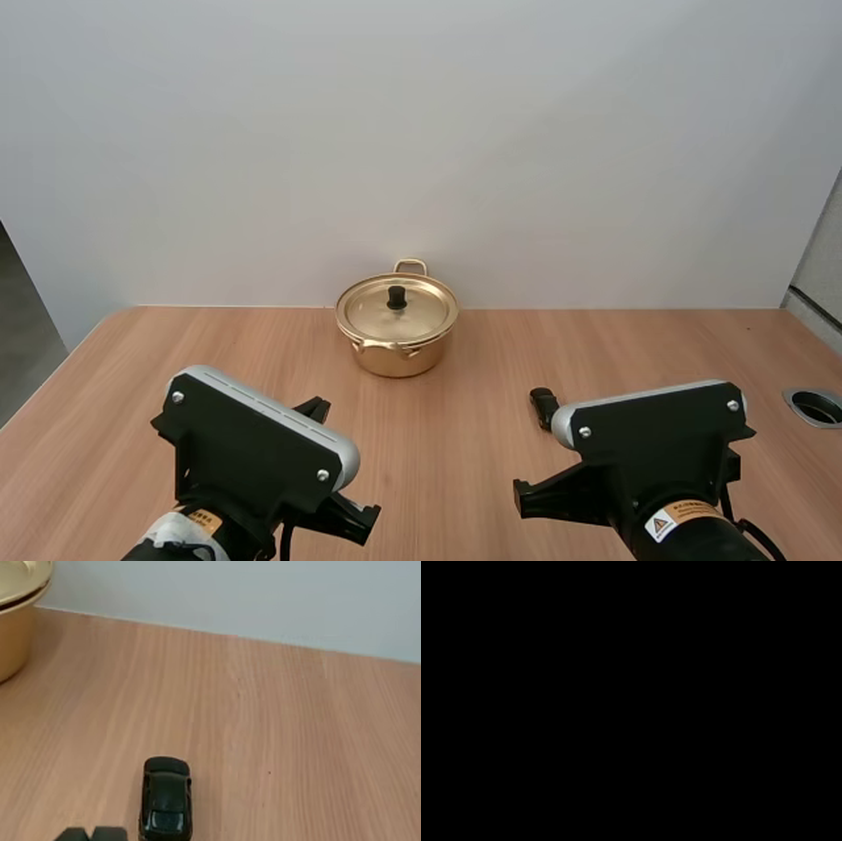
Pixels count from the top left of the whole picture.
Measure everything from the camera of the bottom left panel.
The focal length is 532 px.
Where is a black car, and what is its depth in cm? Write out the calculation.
Position in the image: (164, 803)
Endpoints: (141, 804), (192, 804)
Apparent span = 192 - 141 = 51 px
Real span ~ 2.6 cm
Distance from the camera = focal length * real span / apparent span = 532 * 2.6 / 51 = 27.1 cm
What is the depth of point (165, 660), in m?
0.43
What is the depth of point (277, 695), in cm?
40.7
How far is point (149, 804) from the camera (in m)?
0.27
